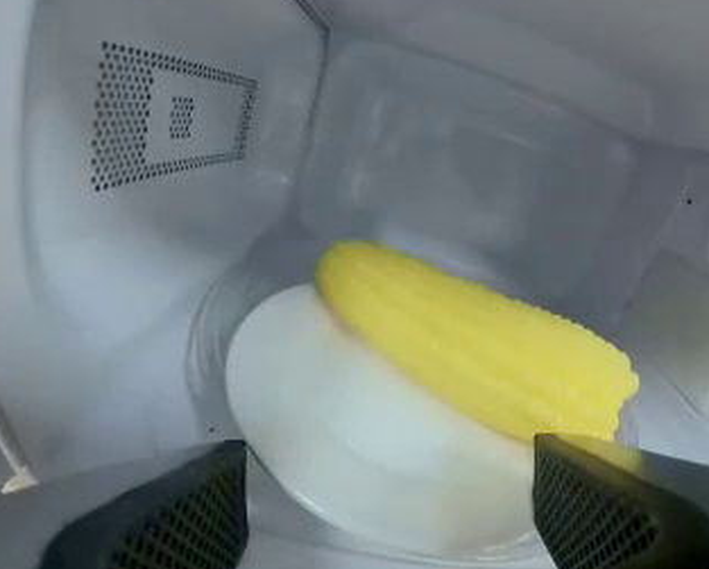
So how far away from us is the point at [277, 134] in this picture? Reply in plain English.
The distance from the camera to the point at [277, 134] is 9.4 in.
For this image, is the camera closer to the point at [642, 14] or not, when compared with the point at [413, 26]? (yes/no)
Yes
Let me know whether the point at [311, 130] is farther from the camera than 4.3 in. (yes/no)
Yes
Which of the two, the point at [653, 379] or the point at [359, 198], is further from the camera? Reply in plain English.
Depth comparison of the point at [653, 379] and the point at [359, 198]: the farther is the point at [359, 198].
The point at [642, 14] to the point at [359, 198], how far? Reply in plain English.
The estimated distance from the point at [359, 198] to the point at [642, 14] is 9.0 in.
